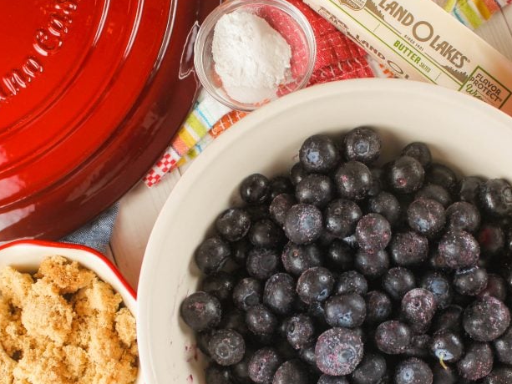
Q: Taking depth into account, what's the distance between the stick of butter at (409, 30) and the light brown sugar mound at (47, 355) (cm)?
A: Approximately 23.2 cm.
